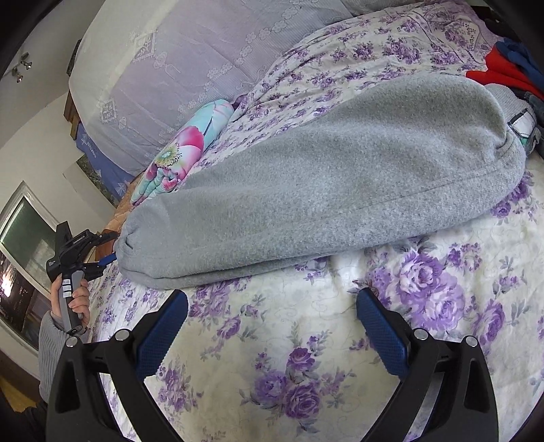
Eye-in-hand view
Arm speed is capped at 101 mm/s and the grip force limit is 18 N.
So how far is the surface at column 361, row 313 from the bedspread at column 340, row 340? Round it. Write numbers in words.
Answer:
two centimetres
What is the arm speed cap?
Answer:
101 mm/s
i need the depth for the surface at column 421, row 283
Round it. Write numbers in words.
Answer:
eight centimetres
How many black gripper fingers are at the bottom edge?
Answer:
Two
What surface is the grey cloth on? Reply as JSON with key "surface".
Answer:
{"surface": "bed with a purple floral cover"}
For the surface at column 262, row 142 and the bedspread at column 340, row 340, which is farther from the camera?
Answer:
the surface at column 262, row 142
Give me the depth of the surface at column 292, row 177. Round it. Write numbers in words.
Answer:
nineteen centimetres
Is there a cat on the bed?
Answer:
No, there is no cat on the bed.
